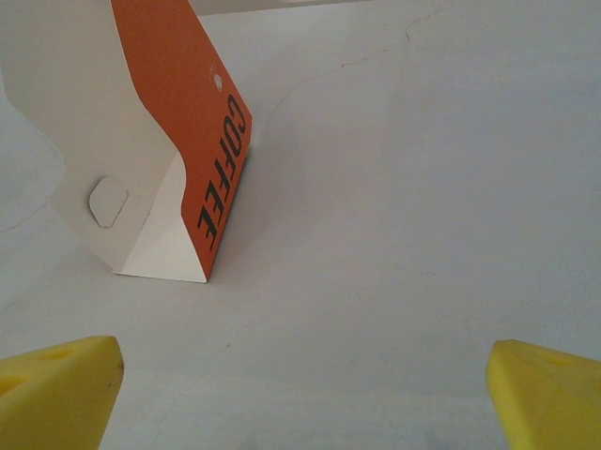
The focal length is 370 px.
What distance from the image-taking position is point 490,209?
190 millimetres

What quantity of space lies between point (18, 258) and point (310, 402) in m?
0.19

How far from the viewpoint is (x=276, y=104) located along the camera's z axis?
273 mm

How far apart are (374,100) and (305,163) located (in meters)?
0.08

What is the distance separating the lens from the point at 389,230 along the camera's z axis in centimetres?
19.0

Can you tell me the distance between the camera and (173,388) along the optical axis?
0.508 feet

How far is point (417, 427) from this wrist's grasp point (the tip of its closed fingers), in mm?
71

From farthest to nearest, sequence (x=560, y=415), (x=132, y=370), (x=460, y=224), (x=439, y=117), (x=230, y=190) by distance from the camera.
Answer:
(x=439, y=117) → (x=230, y=190) → (x=460, y=224) → (x=132, y=370) → (x=560, y=415)

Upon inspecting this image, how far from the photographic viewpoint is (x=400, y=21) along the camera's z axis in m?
0.33

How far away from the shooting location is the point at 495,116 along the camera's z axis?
234 millimetres

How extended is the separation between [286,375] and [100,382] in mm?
82

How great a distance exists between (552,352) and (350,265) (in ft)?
0.34

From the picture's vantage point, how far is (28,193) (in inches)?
9.78

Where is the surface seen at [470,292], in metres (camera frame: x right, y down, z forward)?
(0.076, 0.030, 0.164)

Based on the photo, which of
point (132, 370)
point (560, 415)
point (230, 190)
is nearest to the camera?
point (560, 415)

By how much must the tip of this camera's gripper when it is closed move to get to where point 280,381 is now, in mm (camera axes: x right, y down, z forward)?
(-9, 31, 57)

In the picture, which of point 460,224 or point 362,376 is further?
point 460,224

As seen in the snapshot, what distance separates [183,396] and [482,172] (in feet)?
0.62

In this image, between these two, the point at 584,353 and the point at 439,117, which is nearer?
the point at 584,353

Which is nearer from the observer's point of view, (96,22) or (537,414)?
(537,414)

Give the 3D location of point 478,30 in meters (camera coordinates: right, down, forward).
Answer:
(0.148, -0.161, 0.301)

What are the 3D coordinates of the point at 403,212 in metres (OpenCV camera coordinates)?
(0.056, -0.007, 0.196)

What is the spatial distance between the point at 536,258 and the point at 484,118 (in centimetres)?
10.6

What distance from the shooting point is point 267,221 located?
205 millimetres

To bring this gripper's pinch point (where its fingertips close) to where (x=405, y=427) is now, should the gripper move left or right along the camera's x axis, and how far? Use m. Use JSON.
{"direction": "right", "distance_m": 0.038}

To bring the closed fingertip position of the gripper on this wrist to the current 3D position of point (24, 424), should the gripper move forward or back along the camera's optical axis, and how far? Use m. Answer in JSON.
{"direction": "back", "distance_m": 0.030}

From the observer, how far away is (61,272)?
20.2 cm
